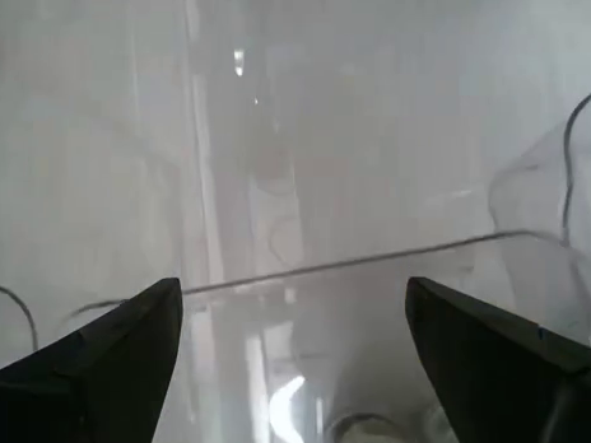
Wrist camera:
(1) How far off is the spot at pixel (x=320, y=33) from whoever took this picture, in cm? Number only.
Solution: 32.0
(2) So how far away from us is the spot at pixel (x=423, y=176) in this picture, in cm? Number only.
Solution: 30.3
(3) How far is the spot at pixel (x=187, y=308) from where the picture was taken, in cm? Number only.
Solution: 29.5
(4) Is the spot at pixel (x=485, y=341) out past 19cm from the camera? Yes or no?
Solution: No
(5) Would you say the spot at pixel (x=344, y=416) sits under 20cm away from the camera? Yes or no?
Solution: No
